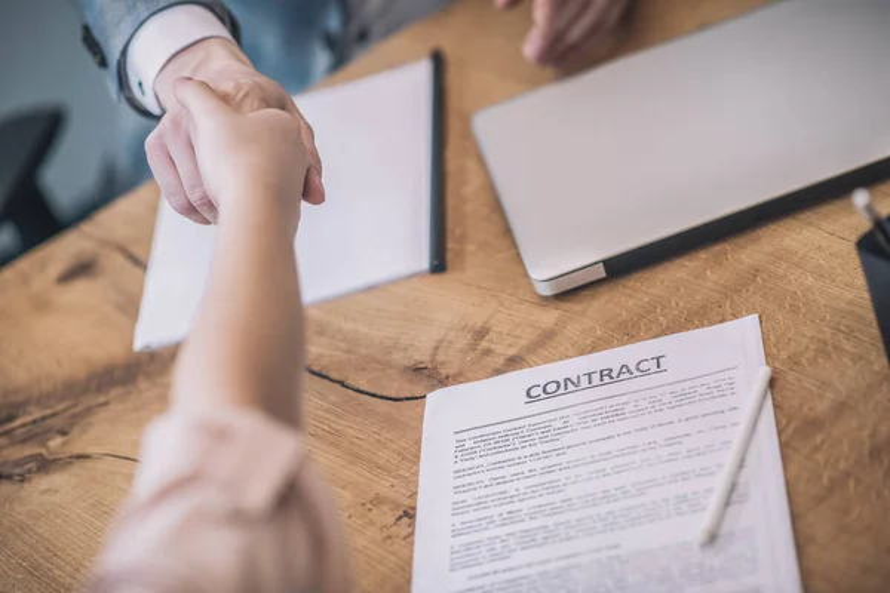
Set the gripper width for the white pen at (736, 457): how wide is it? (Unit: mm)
9 mm
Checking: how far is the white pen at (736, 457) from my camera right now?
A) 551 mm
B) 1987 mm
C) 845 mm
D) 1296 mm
C
